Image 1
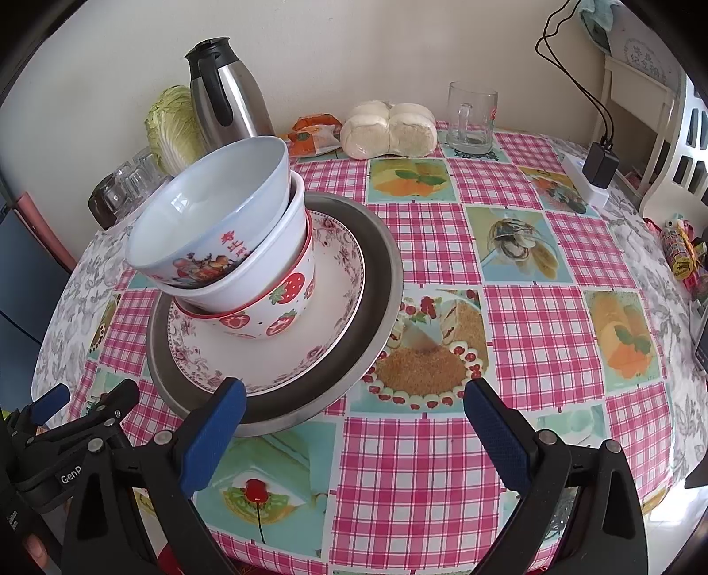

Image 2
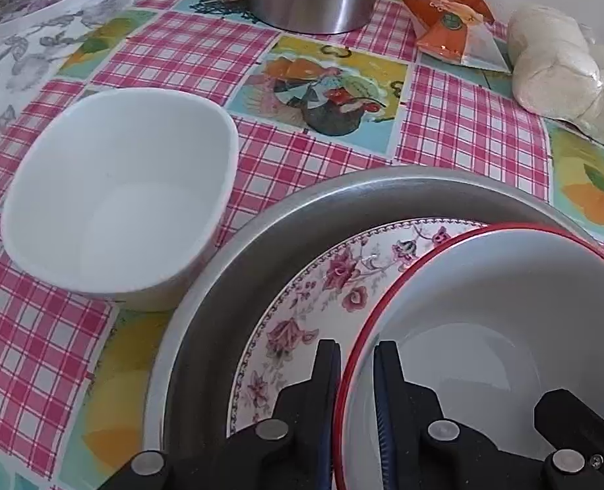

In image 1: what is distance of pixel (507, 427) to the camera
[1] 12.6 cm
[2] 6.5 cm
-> 2
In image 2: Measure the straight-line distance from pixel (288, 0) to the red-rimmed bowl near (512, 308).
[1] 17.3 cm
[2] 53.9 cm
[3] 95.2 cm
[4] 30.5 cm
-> 4
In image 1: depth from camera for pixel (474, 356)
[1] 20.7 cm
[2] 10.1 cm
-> 1
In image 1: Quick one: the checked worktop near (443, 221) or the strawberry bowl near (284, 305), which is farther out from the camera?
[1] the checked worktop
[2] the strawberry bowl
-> 1
